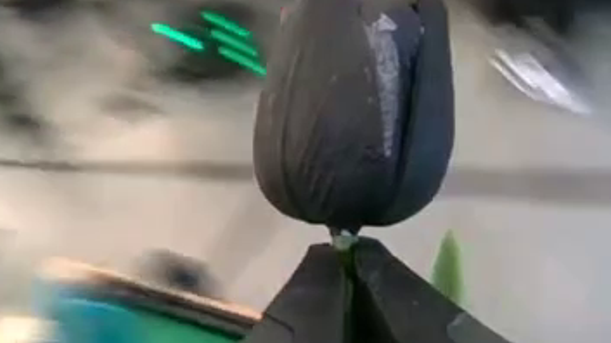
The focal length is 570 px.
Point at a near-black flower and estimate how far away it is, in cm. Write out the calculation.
Position in the image: (353, 77)
Opposite edges: (263, 90), (452, 122)
Apparent size = √((452 - 263)² + (122 - 90)²) = 192 px
Real size ≈ 3.5 cm
Depth = focal length · real size / apparent size = 570 · 3.5 / 192 = 10.4 cm
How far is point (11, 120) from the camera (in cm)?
414.2
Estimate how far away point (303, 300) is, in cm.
8.0
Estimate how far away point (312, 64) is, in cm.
9.9
